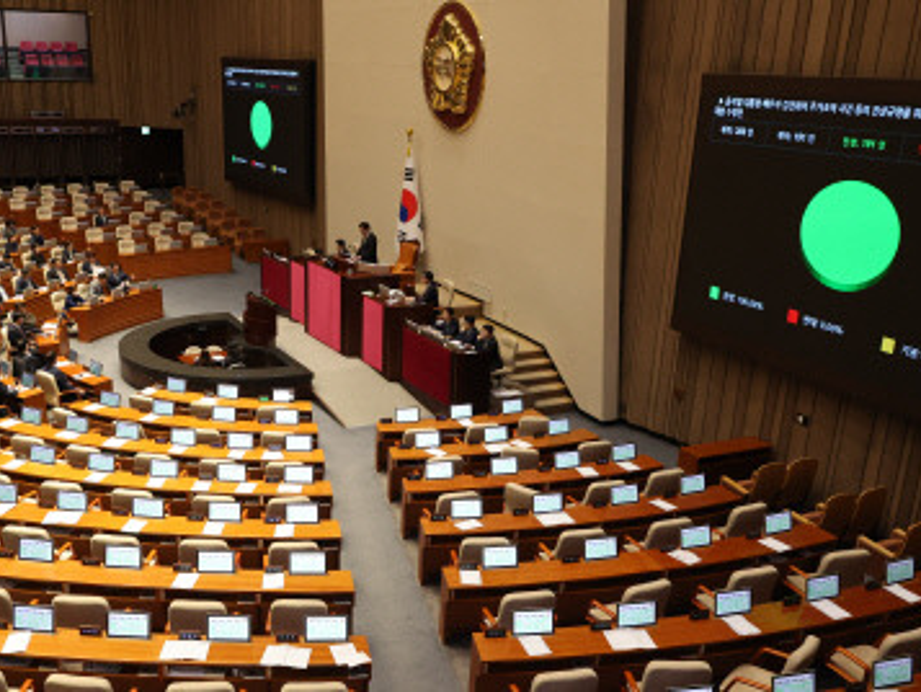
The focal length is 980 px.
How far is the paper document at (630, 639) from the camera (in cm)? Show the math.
Endpoints: (606, 640), (652, 638)
Physical size ≈ 32.3 cm
Size in the image = √((652 - 606)² + (640 - 638)²) = 46 px
Depth = focal length · physical size / size in the image = 980 · 32.3 / 46 = 688.1 cm
